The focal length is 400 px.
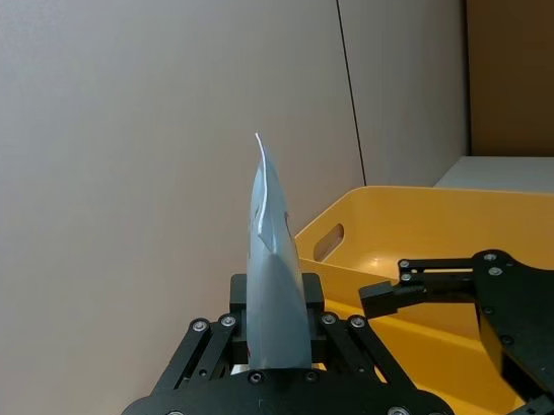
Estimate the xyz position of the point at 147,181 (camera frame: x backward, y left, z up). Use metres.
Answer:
(-0.341, 0.112, 0.023)

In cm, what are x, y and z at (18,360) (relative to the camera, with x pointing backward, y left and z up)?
(-27.7, 18.6, -11.0)

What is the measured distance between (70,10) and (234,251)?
261 mm

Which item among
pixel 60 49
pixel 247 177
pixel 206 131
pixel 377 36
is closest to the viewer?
pixel 60 49

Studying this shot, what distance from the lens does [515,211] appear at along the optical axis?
1.588 ft

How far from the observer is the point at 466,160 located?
35.95 inches

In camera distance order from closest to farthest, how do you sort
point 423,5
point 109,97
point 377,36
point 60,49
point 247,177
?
point 60,49
point 109,97
point 247,177
point 377,36
point 423,5

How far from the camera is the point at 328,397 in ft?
0.42

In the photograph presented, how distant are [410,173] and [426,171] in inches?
2.95

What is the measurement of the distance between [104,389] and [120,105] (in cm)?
23.7

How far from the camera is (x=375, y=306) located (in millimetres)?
220

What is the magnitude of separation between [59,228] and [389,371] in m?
0.25

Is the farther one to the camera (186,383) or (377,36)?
(377,36)

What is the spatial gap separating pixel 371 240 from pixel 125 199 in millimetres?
391

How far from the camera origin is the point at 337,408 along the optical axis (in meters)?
0.12

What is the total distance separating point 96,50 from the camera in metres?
0.30

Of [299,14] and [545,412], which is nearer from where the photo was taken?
[545,412]

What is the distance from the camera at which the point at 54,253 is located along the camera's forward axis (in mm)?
289

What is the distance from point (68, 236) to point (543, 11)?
887 millimetres

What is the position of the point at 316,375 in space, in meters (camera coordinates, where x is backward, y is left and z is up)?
(-0.138, -0.014, -0.058)

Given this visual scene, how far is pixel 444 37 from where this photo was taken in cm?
78.1

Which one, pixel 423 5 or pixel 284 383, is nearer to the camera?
pixel 284 383

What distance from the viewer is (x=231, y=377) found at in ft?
0.44
